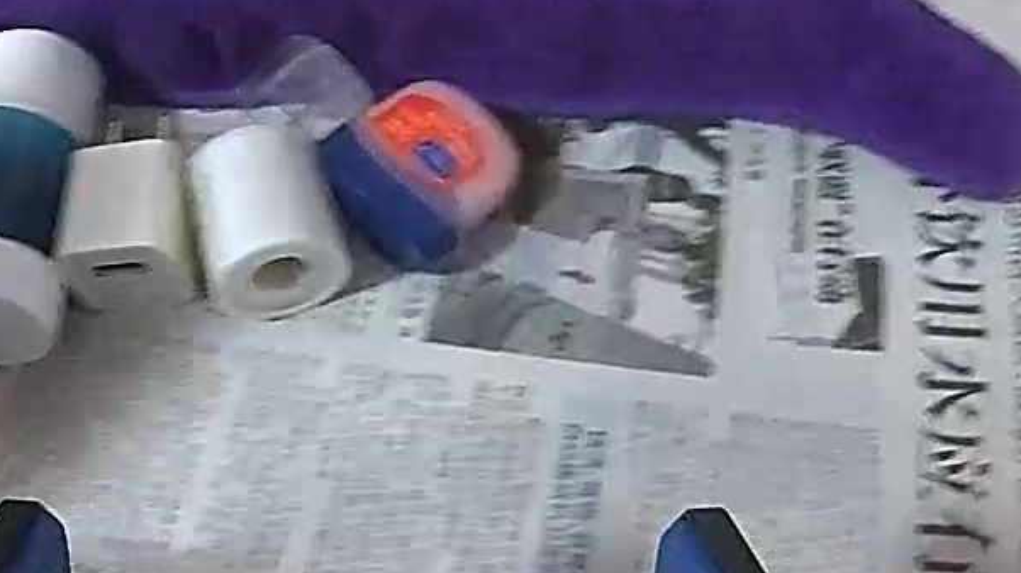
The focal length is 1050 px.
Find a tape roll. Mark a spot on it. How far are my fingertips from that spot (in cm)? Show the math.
Where the fingertips would meet: pixel (373, 540), depth ≈ 12.9 cm
Tape roll: pixel (272, 234), depth ≈ 20.6 cm
Ahead = object depth - fingertip depth = 20.6 - 12.9 = 7.7 cm
Right of the fingertips ≈ -1.9 cm
Down from the fingertips ≈ -4.0 cm
Straight-line distance = √(ahead² + right² + down²) = √(7.7² + (-1.9)² + (-4.0)²) = 8.9 cm
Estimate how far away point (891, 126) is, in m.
0.21
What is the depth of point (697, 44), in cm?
21.6
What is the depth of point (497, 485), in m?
0.20
